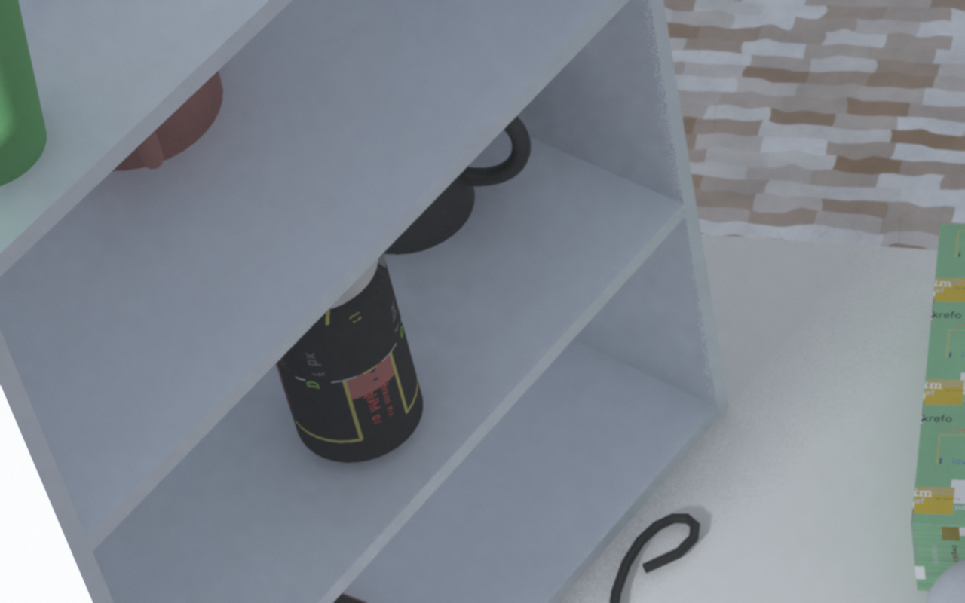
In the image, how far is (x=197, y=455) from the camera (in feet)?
5.044

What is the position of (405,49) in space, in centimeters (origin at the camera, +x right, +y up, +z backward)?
(-3.7, 11.9, -146.9)

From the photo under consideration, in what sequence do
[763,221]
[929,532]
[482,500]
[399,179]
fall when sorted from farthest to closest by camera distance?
1. [763,221]
2. [482,500]
3. [929,532]
4. [399,179]

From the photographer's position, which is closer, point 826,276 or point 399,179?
point 399,179

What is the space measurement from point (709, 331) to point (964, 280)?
0.143 metres

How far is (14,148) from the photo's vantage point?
3.936 ft

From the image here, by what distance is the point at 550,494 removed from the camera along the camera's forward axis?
1696mm

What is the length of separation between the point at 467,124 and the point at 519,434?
33.9 cm

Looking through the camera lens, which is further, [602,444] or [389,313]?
[602,444]

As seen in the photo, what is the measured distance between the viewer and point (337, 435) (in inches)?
58.87

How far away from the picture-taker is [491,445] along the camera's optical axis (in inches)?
67.97

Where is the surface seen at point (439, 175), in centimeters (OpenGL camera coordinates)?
(-1.9, 5.7, -140.8)

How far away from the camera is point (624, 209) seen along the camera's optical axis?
160.4 centimetres

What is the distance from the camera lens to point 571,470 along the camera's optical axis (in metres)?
1.705

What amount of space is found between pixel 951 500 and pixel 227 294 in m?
0.424

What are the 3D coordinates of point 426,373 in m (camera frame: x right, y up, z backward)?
(-0.028, -0.036, -1.549)

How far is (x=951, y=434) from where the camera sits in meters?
1.618

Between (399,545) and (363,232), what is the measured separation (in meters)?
0.339

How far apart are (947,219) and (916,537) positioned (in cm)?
150.0

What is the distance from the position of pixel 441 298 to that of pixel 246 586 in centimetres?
19.6

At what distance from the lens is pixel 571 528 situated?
1.678 meters

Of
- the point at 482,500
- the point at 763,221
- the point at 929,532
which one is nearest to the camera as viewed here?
the point at 929,532

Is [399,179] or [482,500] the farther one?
[482,500]
